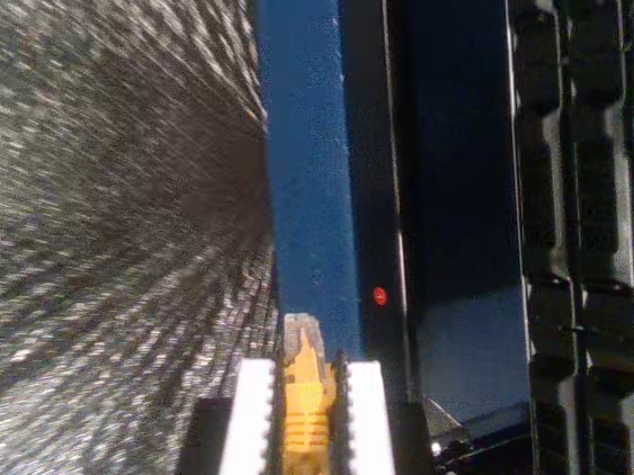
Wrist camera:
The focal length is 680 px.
farther from camera (the spot at pixel (615, 415) vs the spot at pixel (169, 52))	The spot at pixel (169, 52)
depth to the spot at pixel (164, 338)	31.9 cm
the spot at pixel (315, 244) distance to camera	35.2 cm
